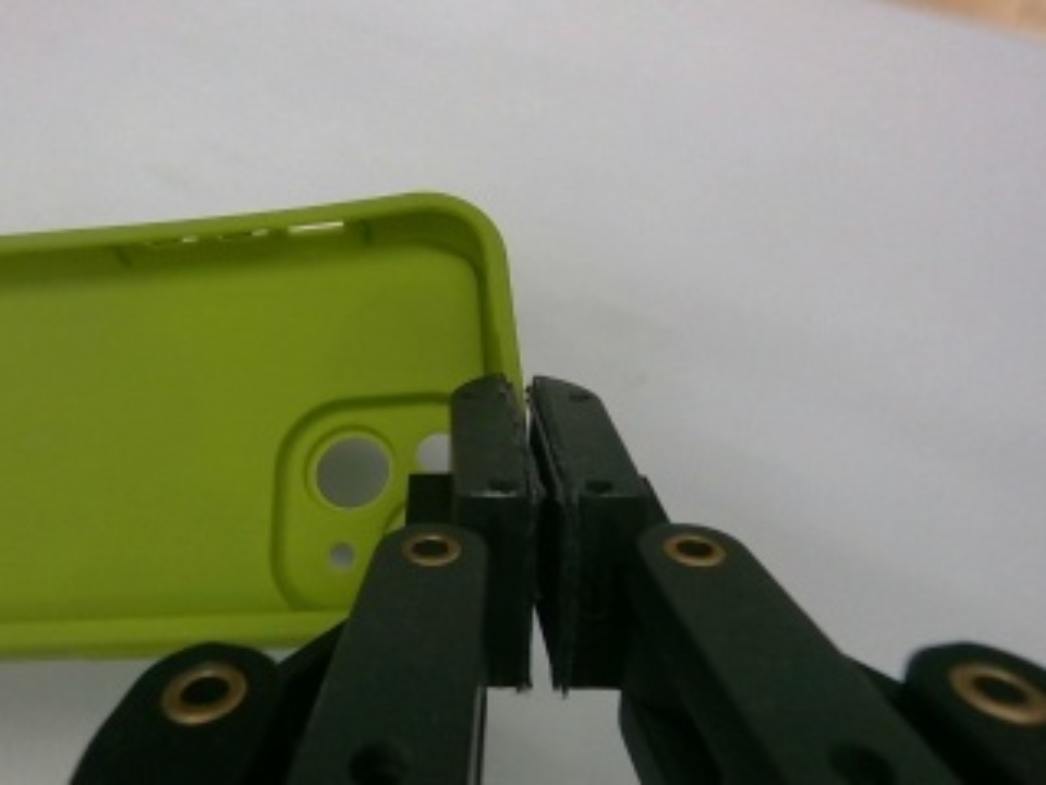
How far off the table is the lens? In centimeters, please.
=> The camera is at 15.3 centimeters.
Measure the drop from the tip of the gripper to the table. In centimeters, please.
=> I'd estimate 5.4 centimeters.
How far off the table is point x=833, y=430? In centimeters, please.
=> Its height is 0.0 centimeters.
